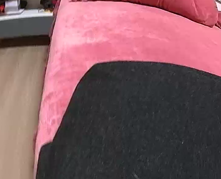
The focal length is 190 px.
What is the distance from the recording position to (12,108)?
86.8 cm

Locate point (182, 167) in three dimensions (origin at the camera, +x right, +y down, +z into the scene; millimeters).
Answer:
(55, 55, 126)

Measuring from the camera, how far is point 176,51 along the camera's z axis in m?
0.45

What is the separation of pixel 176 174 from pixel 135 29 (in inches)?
18.73

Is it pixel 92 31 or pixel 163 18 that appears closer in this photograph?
pixel 92 31

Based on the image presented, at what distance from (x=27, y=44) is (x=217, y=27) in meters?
1.48

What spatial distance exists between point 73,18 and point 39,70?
2.275 feet

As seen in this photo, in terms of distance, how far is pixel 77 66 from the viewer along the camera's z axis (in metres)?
0.33

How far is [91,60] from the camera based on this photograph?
1.137 ft

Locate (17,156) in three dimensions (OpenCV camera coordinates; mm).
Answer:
(-370, 250, 657)

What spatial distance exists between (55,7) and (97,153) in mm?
1361

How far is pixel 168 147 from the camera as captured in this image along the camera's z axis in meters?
0.14

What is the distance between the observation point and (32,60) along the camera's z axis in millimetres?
1272

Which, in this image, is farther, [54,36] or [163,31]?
[163,31]

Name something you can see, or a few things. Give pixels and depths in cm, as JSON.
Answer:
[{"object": "white nightstand", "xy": [27, 4], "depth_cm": 144.0}, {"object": "pink bed cover", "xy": [132, 40], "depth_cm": 45.0}, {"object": "large black knit garment", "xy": [157, 157], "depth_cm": 12.9}]

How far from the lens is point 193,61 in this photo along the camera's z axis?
0.42 meters

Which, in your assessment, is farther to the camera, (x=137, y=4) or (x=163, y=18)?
(x=137, y=4)

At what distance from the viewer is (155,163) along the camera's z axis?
0.409ft
